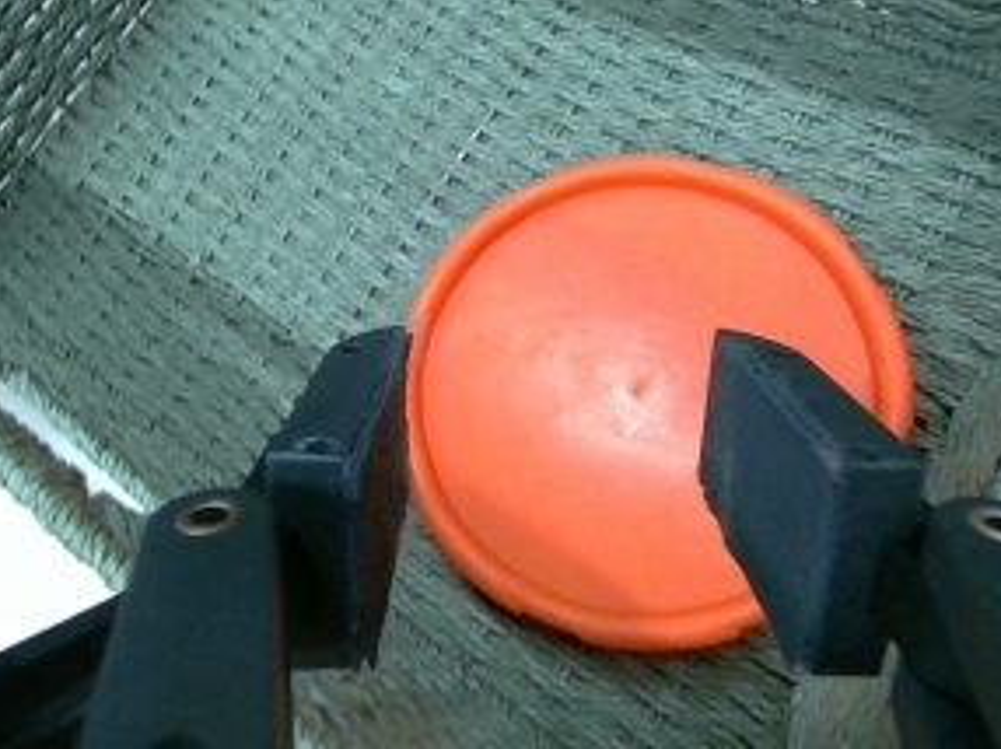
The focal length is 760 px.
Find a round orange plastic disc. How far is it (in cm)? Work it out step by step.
Pixel: (656, 250)
Opposite edges: (486, 589), (787, 194)
Apparent span = √((787 - 486)² + (589 - 194)²) = 497 px
True span ≈ 14.7 cm
Distance = focal length · true span / apparent span = 760 · 14.7 / 497 = 22.5 cm
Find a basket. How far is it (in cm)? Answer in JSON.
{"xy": [113, 180], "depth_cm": 33.2}
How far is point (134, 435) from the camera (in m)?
0.25
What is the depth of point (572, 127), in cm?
28.0
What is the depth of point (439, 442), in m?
0.23
